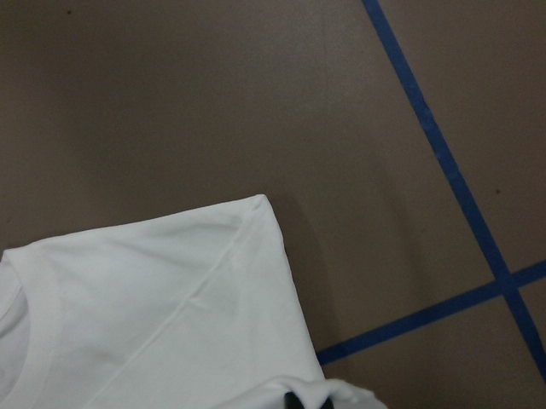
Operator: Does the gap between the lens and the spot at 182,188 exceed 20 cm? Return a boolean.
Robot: True
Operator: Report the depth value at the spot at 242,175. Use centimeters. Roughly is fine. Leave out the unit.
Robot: 29
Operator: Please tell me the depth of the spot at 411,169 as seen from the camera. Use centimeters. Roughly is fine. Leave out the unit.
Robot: 27
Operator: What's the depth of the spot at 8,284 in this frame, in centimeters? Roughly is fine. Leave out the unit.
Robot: 31
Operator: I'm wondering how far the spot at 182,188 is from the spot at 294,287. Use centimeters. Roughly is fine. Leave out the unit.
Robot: 11
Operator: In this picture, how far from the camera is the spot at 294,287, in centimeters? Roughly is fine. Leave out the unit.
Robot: 28
